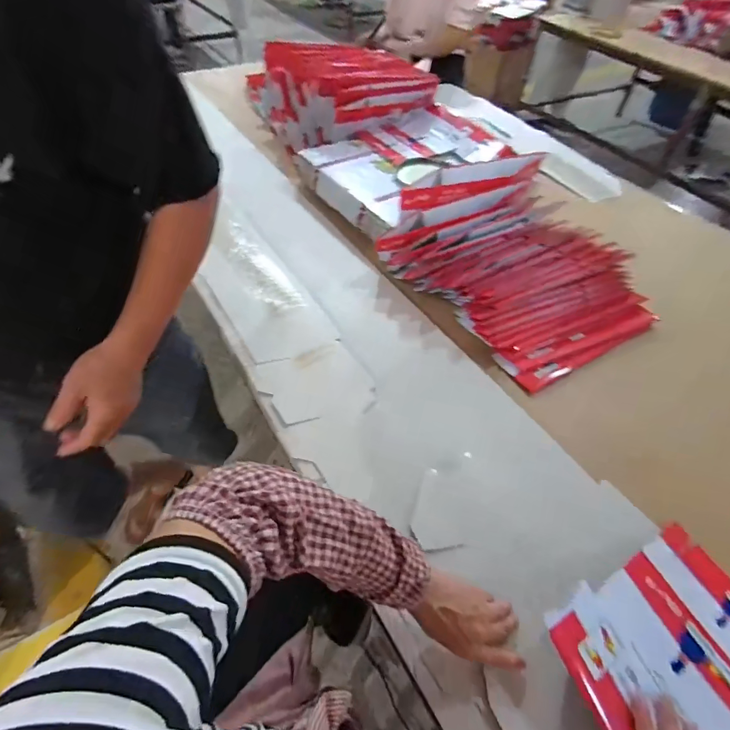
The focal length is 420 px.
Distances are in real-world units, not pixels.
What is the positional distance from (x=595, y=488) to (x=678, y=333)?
0.66m

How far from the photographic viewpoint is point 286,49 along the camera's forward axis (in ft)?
4.55

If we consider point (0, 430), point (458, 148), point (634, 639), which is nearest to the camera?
point (634, 639)

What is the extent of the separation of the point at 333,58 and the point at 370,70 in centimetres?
12.2

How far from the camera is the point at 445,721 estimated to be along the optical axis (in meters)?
0.45

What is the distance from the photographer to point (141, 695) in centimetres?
19.0

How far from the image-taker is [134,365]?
51.0 cm

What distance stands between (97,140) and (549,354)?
0.82m

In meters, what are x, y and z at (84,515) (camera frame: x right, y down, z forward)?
(-0.517, 0.277, 0.768)

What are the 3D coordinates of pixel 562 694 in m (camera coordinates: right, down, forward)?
(0.219, 0.366, 0.462)

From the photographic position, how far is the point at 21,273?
618 mm

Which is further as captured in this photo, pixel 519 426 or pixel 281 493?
pixel 519 426

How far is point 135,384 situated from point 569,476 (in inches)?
24.26

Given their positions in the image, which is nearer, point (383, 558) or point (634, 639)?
point (383, 558)

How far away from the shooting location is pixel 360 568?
0.40 metres

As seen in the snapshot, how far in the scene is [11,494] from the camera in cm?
70.7

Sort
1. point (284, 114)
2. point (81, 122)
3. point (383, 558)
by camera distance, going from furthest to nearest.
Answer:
point (284, 114) → point (81, 122) → point (383, 558)

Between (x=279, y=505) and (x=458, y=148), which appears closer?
(x=279, y=505)

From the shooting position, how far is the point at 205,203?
522 millimetres

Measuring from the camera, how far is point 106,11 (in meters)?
0.53

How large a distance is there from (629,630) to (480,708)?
0.20 m

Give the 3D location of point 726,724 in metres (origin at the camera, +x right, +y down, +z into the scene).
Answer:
(0.389, 0.386, 0.447)

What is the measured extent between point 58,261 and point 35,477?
37.5 cm
